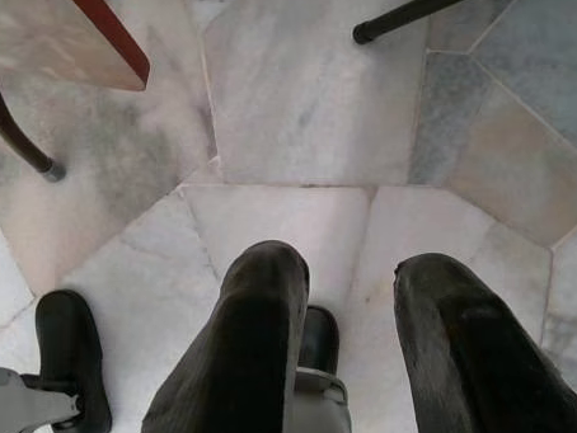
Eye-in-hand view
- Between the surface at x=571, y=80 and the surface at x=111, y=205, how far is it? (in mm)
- 608 millimetres
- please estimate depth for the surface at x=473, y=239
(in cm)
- 63.4 centimetres
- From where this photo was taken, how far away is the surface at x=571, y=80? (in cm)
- 63.8 centimetres
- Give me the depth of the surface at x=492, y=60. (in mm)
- 646 millimetres
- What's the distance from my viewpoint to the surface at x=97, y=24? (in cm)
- 31.4 centimetres
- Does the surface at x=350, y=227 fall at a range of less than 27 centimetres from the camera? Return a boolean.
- False
